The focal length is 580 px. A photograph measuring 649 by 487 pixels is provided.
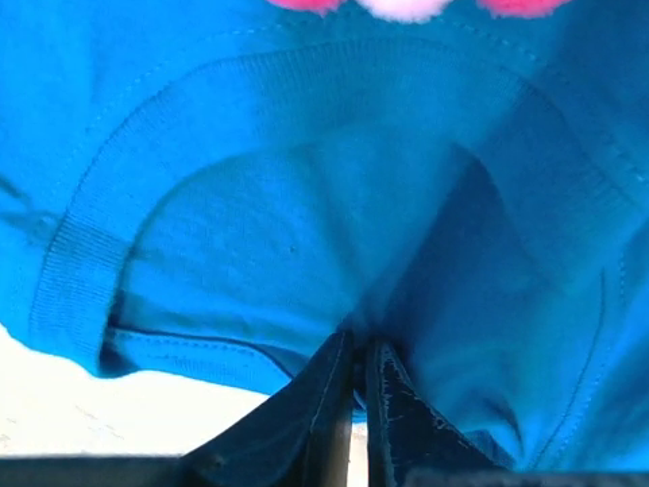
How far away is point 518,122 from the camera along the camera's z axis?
0.344 ft

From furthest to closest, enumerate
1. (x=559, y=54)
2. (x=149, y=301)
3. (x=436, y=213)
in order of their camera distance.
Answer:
(x=149, y=301) → (x=436, y=213) → (x=559, y=54)

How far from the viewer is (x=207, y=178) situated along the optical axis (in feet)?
0.405

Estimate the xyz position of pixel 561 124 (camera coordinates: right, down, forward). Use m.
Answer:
(0.043, -0.022, 0.102)

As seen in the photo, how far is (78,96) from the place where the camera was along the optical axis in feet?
0.381

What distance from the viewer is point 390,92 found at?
104 mm

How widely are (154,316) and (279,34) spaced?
0.274ft

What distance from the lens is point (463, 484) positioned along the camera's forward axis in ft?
0.104

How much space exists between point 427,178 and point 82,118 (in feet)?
0.224

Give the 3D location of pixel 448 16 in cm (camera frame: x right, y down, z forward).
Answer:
(2.0, -3.7, 9.4)

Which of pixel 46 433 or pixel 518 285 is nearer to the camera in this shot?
pixel 518 285

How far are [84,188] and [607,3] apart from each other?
107mm

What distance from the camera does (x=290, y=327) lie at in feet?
0.485

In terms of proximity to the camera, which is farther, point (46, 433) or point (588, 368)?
point (46, 433)

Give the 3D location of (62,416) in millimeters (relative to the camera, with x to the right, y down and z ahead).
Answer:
(-89, 60, 211)

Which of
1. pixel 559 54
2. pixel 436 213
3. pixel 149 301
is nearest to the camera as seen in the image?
pixel 559 54

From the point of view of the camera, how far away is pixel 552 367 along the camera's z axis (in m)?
0.137

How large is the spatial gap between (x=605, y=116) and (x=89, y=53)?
0.307ft

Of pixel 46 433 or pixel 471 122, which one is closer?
pixel 471 122

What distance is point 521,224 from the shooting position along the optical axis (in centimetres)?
11.5

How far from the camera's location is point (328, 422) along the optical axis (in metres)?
0.104

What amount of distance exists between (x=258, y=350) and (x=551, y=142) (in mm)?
89

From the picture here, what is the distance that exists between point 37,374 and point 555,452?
160mm
